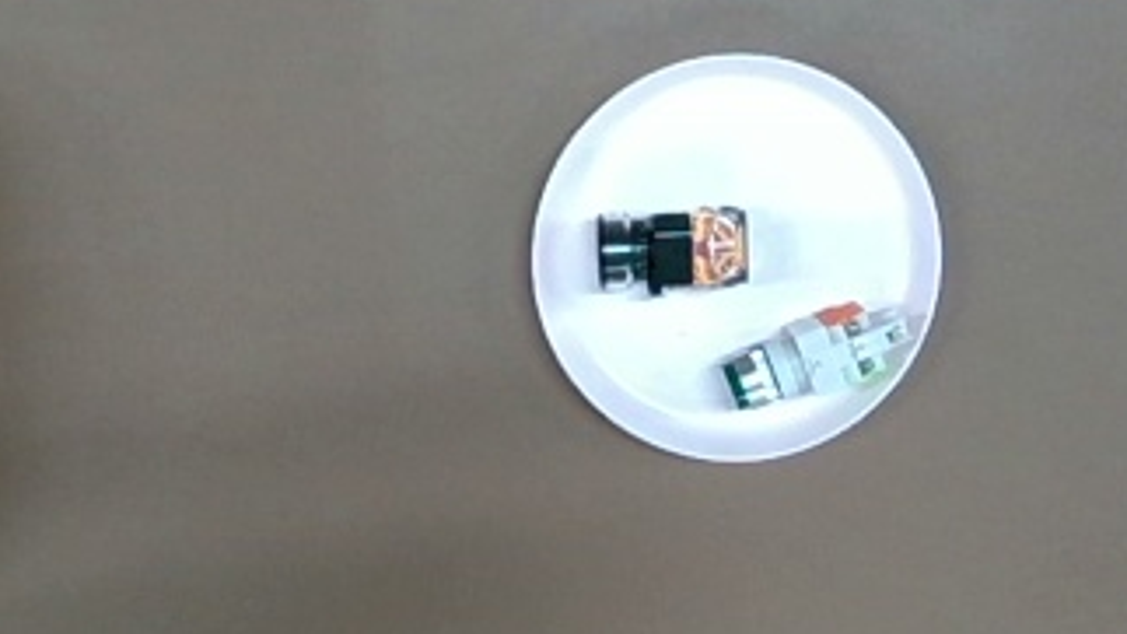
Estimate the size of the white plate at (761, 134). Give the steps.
Physical size: about 18.5 cm
Opposite edges: (533, 259), (939, 259)
Size in pixels = 939 - 533 = 406 px
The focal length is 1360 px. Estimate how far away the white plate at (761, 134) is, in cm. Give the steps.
Depth = focal length * physical size / size in pixels = 1360 * 18.5 / 406 = 62.0 cm
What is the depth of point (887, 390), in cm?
61.2
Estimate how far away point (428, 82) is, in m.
0.625
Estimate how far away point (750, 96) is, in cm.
61.7
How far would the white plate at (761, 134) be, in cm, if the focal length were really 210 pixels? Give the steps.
Depth = focal length * physical size / size in pixels = 210 * 18.5 / 406 = 9.6 cm
